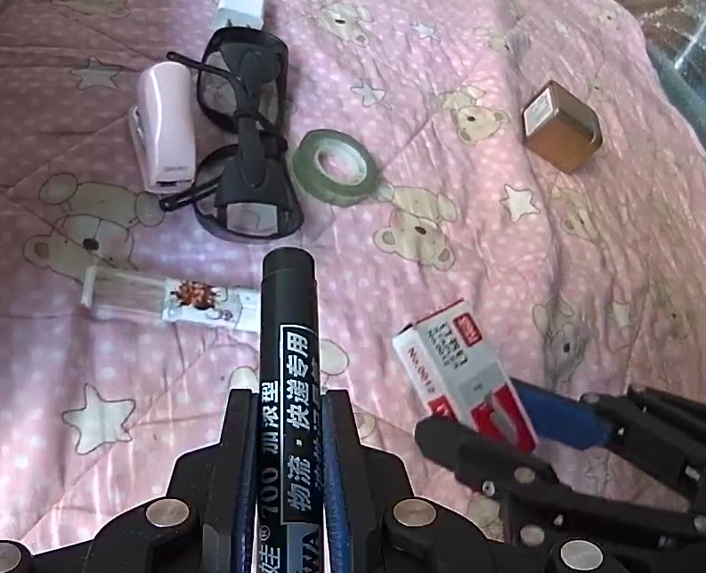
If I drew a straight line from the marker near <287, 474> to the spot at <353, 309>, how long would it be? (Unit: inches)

6.5 inches.

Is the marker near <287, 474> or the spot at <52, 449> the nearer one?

The marker near <287, 474>.

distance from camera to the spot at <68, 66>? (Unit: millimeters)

252 millimeters.

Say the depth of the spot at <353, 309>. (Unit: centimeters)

26.8 centimeters.

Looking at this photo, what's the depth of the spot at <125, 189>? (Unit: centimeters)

23.8 centimeters.

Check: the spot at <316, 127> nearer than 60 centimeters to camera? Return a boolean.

True

